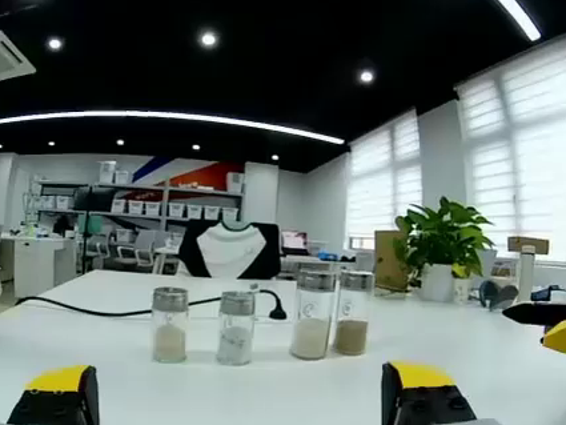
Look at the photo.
Q1. How far does the camera sit from the point at x=449, y=355? (Unit: metres)
A1. Roughly 0.36 m.

Q2. Please estimate how far the point at x=169, y=187 lies from the point at x=164, y=160. (Unit: metres)
A2. Approximately 0.64 m.

Q3. how much further back is the point at x=164, y=160 compared to the point at x=289, y=237
(Unit: metres)
A3. Close to 1.55 m.

Q4. Identify whichever of the point at x=294, y=424 and the point at x=169, y=187 lies farther from the camera.
A4. The point at x=169, y=187 is farther.

Q5. Range to the point at x=304, y=112? (Unit: metres)
A5. 4.09 m or so.

Q6. Guess how far the point at x=373, y=337 is from the lens. (Unit: metres)
A6. About 0.46 m.

